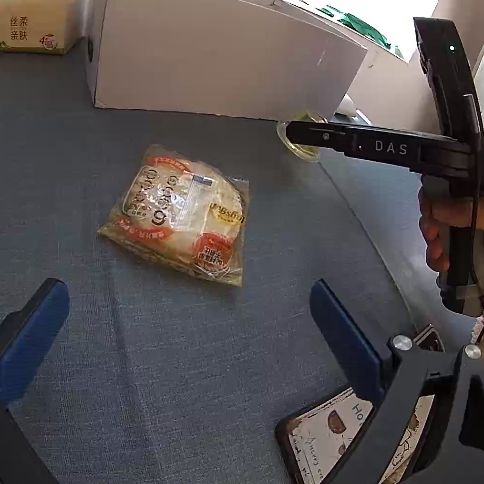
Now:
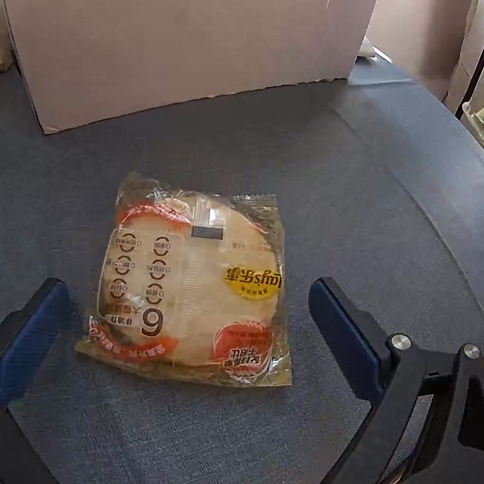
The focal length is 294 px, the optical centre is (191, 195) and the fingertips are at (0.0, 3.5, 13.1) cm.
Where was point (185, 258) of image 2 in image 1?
[186, 190]
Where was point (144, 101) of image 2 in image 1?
[171, 104]
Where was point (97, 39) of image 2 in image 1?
[156, 51]
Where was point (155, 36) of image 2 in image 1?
[194, 60]
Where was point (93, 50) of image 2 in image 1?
[151, 58]
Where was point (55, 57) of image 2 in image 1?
[125, 55]
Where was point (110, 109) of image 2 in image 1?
[147, 103]
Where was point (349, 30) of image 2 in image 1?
[333, 88]
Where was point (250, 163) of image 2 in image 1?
[236, 160]
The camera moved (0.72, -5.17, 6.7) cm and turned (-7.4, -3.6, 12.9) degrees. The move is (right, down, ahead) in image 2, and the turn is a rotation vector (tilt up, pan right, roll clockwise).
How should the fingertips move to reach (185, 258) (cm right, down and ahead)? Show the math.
In image 1: (186, 190)
Lens distortion: small
Corrected for the turn = (186, 190) rotated by (7.4, 3.6, -12.9) degrees = (199, 151)
Parallax in y = 151 - 258 = -107 px
Pixels from centre = 151 - 195 = -44 px
Depth = (focal length * move down - pixels from centre * move ahead) / parallax = (294 * (-5.17) - (-44) * 6.7) / (-107) = (-1519.98 - (-294.8)) / (-107) = -1225.18 / (-107) = 11.5 cm
Right of the camera = (x - centre x) * depth / focal length = (185 - 191) * 11.5 / 294 = -0.2 cm
Down from the camera = (y - centre y) * depth / focal length = (258 - 195) * 11.5 / 294 = 2.5 cm
From the fingertips = (right, down, depth) - fingertips = (-0.2, 2.5, 11.5) - (0.0, 3.5, 13.1) = (-0.2, -1.0, -1.6) cm
Between the fingers? maybe
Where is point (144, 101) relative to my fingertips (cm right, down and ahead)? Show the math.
In image 1: (171, 104)
Lens distortion: small
Corrected for the turn = (171, 104) rotated by (7.4, 3.6, -12.9) degrees = (164, 66)
Parallax in y = 66 - 101 = -35 px
Pixels from centre = 66 - 195 = -129 px
Depth = (focal length * move down - pixels from centre * move ahead) / parallax = (294 * (-5.17) - (-129) * 6.7) / (-35) = (-1519.98 - (-864.3)) / (-35) = -655.68 / (-35) = 18.7 cm
Right of the camera: about -3.1 cm
Down from the camera: about -6.3 cm
From the fingertips = (right, down, depth) - fingertips = (-3.1, -6.3, 18.7) - (0.0, 3.5, 13.1) = (-3.1, -9.8, 5.6) cm
Between the fingers? no
